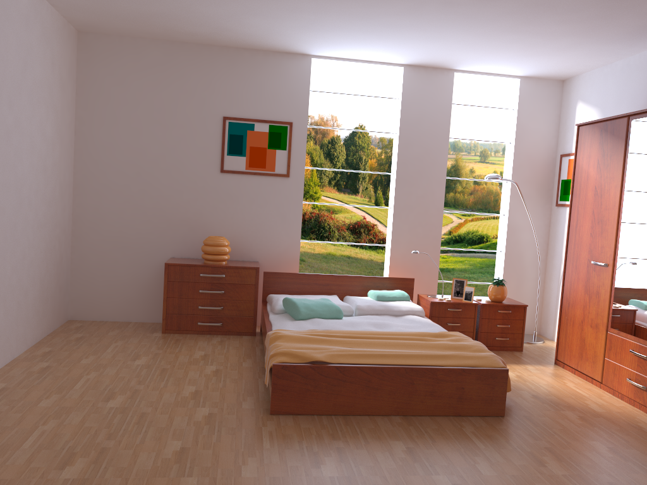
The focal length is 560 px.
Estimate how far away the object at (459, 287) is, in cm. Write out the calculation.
Endpoints: (460, 278), (457, 300)
True span ≈ 19.6 cm
Span in pixels = √((460 − 457)² + (300 − 278)²) = 22 px
Depth = focal length × true span / span in pixels = 560 × 19.6 / 22 = 498.9 cm
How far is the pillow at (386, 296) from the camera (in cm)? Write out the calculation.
Endpoints: (367, 296), (409, 295)
True span ≈ 37.7 cm
Span in pixels = √((409 − 367)² + (296 − 295)²) = 42 px
Depth = focal length × true span / span in pixels = 560 × 37.7 / 42 = 502.7 cm
